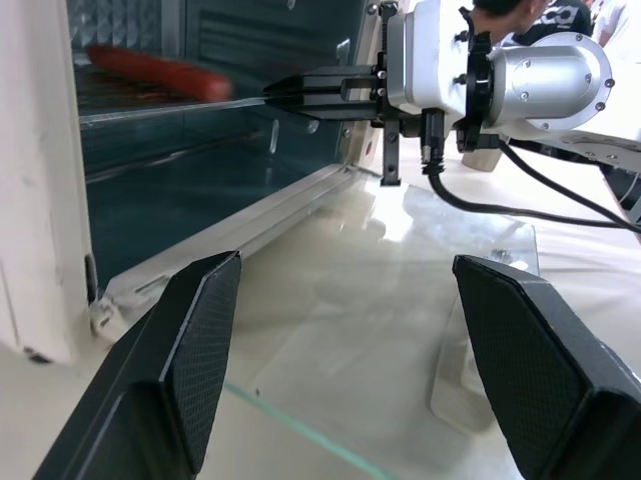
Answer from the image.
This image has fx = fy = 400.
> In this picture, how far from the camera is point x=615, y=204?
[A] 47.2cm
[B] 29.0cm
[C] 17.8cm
A
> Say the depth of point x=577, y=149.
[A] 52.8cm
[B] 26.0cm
B
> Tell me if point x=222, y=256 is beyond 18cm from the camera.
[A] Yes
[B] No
B
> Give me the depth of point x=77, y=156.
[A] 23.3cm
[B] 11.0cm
B
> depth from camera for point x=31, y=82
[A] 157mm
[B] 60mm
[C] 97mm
C
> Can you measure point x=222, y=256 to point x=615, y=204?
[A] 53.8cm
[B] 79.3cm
A
